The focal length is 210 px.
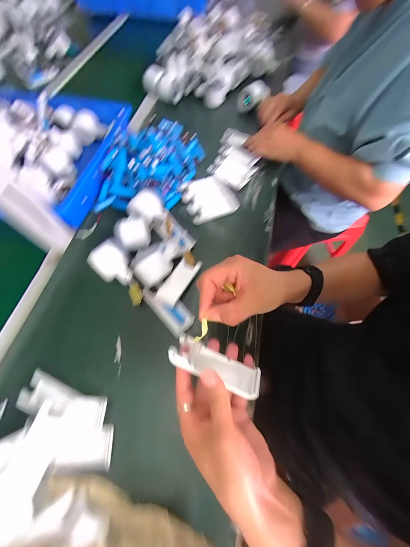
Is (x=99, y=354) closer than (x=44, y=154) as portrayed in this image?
Yes

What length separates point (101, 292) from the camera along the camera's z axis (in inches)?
15.84

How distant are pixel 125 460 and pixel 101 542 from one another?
0.243 feet

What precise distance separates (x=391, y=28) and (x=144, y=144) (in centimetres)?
50.1

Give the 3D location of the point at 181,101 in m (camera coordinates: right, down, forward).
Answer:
(-0.078, -0.568, 0.688)

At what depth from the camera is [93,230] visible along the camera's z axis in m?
0.441

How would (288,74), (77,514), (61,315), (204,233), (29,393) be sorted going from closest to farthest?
1. (77,514)
2. (29,393)
3. (61,315)
4. (204,233)
5. (288,74)

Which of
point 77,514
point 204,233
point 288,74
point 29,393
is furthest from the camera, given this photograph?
point 288,74

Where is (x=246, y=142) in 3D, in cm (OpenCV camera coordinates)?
(10.9, -34.1, 54.5)

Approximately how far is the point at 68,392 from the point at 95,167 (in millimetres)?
437

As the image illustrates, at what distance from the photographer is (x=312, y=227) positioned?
0.696 m

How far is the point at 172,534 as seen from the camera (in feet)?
0.821

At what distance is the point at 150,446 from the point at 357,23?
0.929 meters

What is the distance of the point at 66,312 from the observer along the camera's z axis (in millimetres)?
378

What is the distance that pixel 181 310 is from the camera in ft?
1.224

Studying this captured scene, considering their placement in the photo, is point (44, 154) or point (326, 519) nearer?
point (326, 519)

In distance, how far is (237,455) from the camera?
187mm

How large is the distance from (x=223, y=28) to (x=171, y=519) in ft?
4.367

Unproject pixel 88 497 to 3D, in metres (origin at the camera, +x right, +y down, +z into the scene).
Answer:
(-0.150, 0.288, 0.268)

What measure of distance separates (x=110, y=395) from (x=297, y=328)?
342 mm

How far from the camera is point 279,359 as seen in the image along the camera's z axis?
0.386m

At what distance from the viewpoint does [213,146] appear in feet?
2.310

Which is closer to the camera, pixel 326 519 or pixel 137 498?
pixel 326 519
